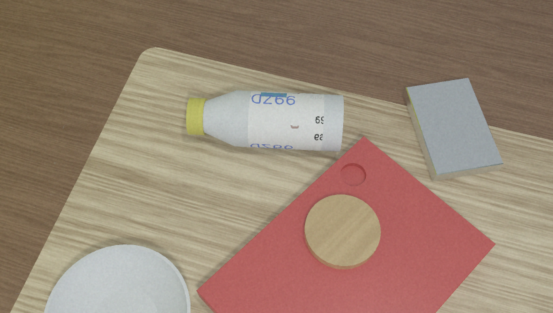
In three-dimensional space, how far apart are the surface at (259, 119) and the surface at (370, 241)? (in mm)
124mm

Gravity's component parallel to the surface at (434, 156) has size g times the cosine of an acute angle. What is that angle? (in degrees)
88 deg

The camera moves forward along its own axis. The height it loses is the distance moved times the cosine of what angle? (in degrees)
28 deg

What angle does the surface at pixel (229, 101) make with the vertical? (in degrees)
67 deg

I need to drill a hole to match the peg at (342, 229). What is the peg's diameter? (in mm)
55mm

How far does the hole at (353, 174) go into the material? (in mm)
5mm

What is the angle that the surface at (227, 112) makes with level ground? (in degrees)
29 deg

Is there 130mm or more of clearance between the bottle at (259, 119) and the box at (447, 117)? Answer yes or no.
no

